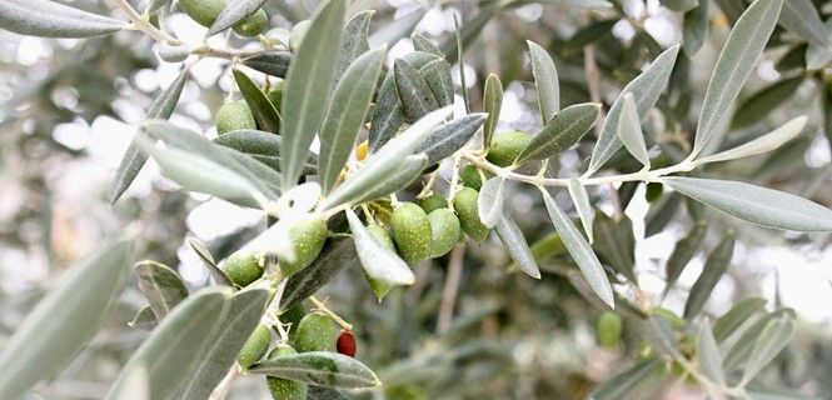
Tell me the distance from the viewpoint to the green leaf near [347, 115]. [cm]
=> Around 42 centimetres.
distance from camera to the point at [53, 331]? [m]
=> Around 0.35 metres.
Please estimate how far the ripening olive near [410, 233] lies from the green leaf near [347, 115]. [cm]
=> Around 5 centimetres.
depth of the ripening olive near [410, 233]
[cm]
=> Around 44 centimetres.
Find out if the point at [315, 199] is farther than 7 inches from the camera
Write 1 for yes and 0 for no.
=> 1
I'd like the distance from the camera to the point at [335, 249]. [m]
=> Around 0.46 metres.
